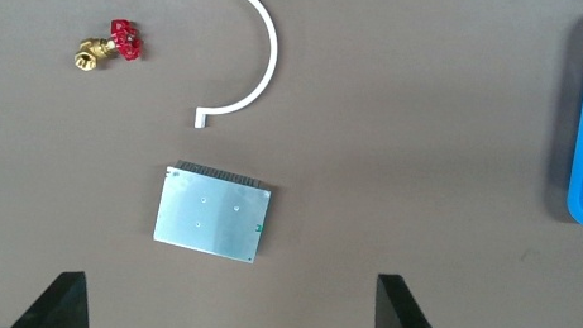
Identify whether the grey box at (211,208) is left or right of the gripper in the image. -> left
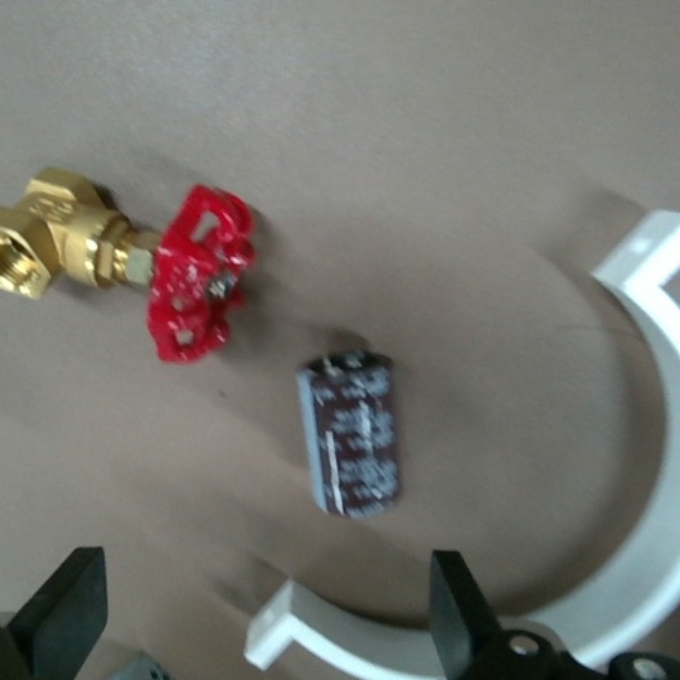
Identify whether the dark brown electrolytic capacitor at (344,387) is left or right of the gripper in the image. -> right
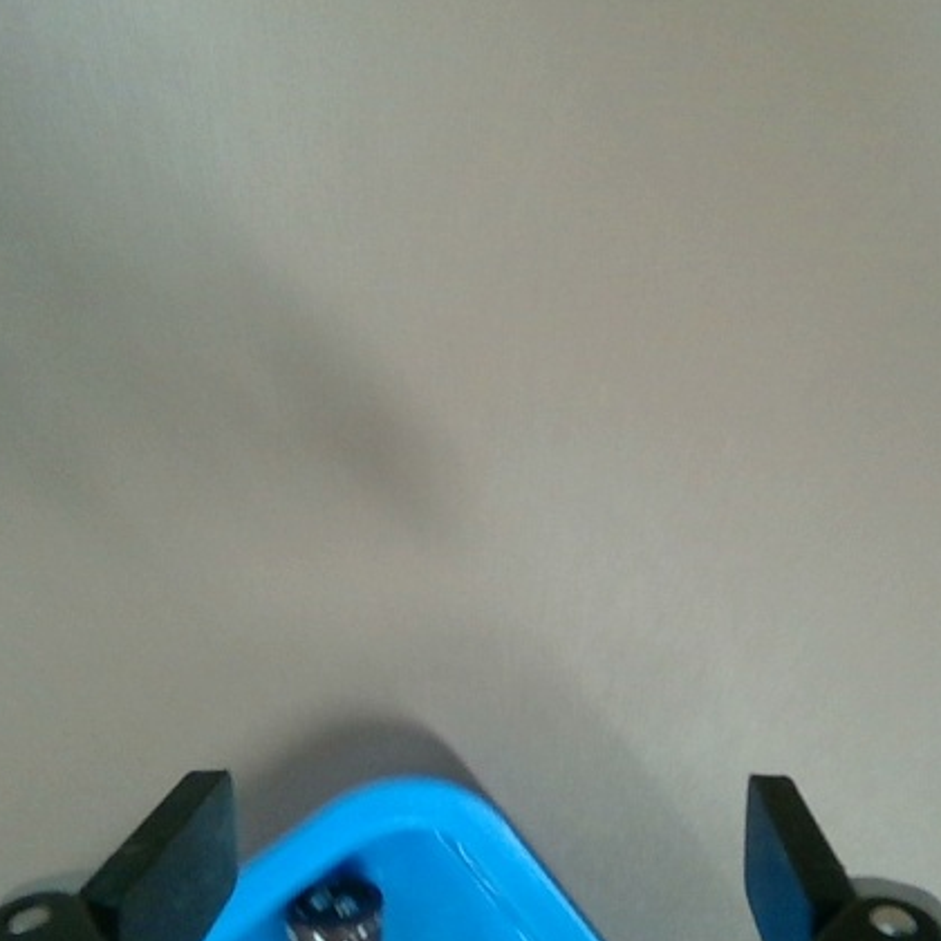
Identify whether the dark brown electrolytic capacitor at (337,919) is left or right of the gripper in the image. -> left
